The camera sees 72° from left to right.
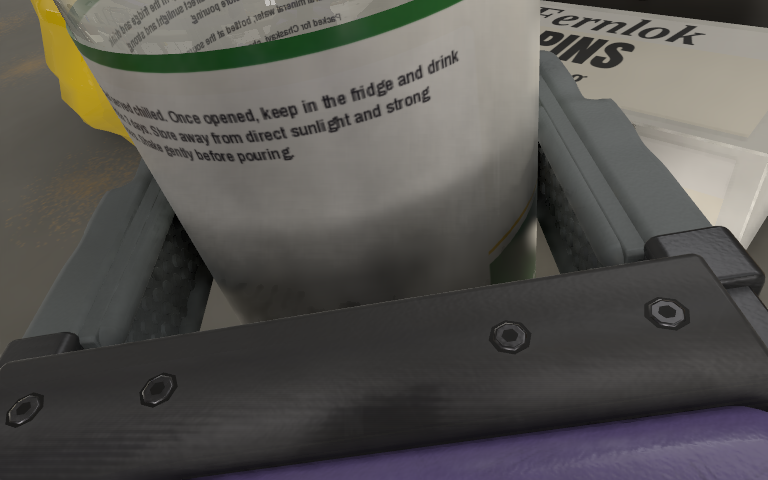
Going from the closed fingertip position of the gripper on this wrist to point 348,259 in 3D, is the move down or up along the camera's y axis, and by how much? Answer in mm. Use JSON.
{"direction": "down", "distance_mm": 34}

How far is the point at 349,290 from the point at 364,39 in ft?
0.154

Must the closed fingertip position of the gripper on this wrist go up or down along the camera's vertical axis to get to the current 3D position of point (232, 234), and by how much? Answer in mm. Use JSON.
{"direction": "down", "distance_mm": 29}

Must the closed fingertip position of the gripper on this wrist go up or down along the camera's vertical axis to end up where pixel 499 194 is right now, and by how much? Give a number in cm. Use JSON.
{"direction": "down", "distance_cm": 2.2}

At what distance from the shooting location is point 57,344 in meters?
0.087

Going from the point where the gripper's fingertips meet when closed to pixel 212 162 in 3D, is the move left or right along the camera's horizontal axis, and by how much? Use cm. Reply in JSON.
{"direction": "left", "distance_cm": 2.0}

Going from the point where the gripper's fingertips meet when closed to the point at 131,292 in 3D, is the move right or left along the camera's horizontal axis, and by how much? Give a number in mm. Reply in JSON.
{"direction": "left", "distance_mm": 40}

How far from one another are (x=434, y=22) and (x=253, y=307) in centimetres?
7.0

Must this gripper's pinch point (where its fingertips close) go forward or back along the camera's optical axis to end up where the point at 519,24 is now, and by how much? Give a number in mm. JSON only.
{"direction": "back", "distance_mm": 66}

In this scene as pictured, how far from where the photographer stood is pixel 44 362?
0.239ft

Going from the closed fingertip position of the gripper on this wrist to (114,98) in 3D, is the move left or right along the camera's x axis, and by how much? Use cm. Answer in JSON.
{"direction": "left", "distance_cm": 3.7}

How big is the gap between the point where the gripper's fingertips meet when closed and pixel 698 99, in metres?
0.198

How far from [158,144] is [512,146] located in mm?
61

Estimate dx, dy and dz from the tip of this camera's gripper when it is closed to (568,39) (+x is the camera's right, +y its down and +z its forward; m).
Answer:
(0.121, -0.094, 0.179)

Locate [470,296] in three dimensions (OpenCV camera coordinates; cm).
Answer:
(1.1, 0.7, 6.8)

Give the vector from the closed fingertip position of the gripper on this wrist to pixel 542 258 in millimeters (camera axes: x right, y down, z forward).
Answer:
(101, 41, 167)

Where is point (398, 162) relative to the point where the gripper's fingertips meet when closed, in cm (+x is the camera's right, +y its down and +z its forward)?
(0.9, 1.8, -6.8)

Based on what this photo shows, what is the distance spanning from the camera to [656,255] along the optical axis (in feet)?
0.258

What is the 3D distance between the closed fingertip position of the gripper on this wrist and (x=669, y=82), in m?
0.205

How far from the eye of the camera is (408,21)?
7.0 centimetres
